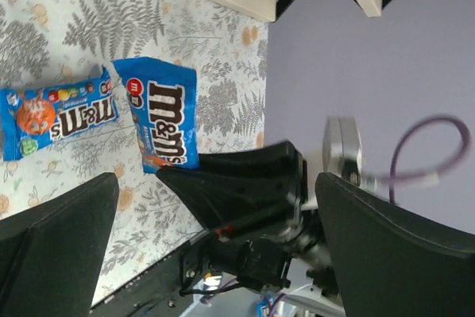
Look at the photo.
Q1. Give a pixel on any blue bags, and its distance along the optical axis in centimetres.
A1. (x=163, y=117), 25.7 centimeters

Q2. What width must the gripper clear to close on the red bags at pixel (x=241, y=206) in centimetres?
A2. not in this picture

